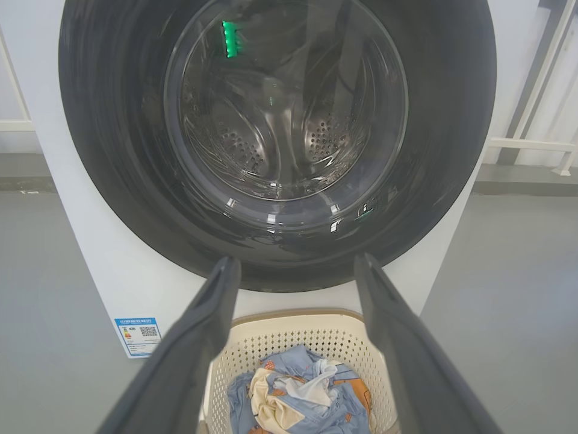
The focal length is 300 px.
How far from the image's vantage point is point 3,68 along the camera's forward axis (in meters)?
0.951

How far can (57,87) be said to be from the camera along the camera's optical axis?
0.324 metres

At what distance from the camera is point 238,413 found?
486mm

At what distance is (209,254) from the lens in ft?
1.364

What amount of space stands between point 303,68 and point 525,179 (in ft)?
4.760

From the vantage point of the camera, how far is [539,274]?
0.834 meters

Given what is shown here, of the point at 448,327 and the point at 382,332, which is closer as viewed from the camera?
the point at 382,332

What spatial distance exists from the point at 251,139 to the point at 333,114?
0.120 m

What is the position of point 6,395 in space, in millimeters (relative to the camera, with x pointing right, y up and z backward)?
(-482, -304, -512)

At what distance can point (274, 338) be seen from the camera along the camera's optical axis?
54.0 centimetres

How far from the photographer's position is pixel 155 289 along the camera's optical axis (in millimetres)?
478

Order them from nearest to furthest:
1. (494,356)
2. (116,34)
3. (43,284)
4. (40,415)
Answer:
(116,34) < (40,415) < (494,356) < (43,284)

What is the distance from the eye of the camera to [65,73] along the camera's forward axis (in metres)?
0.290

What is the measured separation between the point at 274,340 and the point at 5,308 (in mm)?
615

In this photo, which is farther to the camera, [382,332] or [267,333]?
[267,333]

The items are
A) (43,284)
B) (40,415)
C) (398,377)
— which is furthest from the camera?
(43,284)

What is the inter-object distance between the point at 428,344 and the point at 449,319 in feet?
2.407

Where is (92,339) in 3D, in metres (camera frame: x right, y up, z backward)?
(-0.394, -0.246, -0.614)

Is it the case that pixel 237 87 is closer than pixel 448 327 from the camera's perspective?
Yes

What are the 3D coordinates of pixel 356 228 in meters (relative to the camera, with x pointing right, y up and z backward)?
(0.097, -0.017, -0.425)

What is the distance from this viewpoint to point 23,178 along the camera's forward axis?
1.086 m

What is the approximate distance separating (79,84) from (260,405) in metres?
0.481

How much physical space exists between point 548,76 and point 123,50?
1595 millimetres
